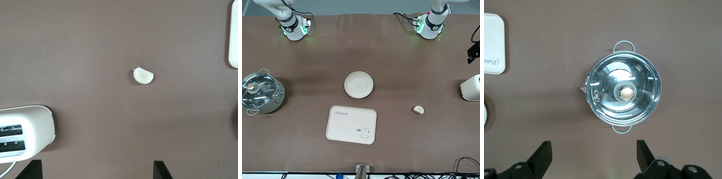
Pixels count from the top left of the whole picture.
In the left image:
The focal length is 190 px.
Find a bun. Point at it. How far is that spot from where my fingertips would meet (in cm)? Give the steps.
Where the fingertips would meet: pixel (97, 171), depth: about 16.4 cm
Bun: pixel (143, 76), depth: about 59.7 cm
Forward = object depth - fingertip depth = 59.7 - 16.4 = 43.3 cm
Right of the fingertips: about 11.7 cm
Down from the fingertips: about -13.7 cm
Straight-line distance = sqrt(forward^2 + right^2 + down^2) = sqrt(43.3^2 + 11.7^2 + (-13.7)^2) = 46.9 cm
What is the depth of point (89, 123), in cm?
63.7
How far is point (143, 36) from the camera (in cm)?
60.7
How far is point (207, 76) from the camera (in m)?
0.61
